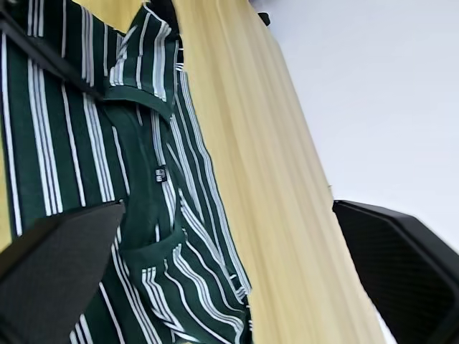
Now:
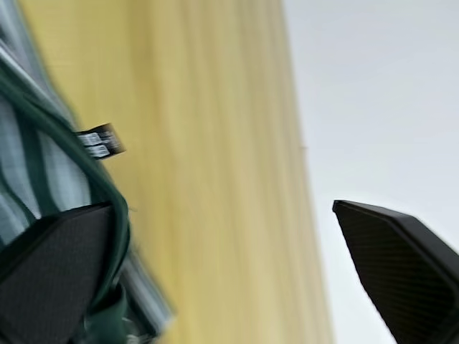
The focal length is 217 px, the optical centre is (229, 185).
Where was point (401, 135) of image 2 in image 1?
[409, 164]
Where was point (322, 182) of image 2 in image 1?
hidden
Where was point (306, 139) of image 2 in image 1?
[331, 176]
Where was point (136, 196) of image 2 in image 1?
[235, 194]
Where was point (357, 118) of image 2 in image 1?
[370, 155]
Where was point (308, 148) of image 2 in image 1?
[333, 183]
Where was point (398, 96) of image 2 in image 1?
[399, 135]
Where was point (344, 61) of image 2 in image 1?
[351, 117]
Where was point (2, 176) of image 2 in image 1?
[196, 172]
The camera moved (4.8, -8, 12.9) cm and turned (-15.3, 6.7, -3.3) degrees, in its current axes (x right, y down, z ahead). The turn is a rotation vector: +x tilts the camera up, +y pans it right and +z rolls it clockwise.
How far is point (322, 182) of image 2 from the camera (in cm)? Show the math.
Same point in image 1: hidden, so can't triangulate
Depth by eye ~ 55.2 cm
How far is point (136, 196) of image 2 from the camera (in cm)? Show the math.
Same point in image 1: (235, 194)
Lens distortion: small
With the camera's turn undone = (235, 194) rotated by (15.3, -6.7, 3.3) degrees = (210, 135)
Parallax in x = 210 - 136 = 74 px
Pixels from centre = 210 - 229 = -19 px
Depth = (focal length * move right - pixels from centre * move ahead) / parallax = (217 * 4.8 - (-19) * 12.9) / 74 = (1041.6 - (-245.1)) / 74 = 1286.7 / 74 = 17.4 cm
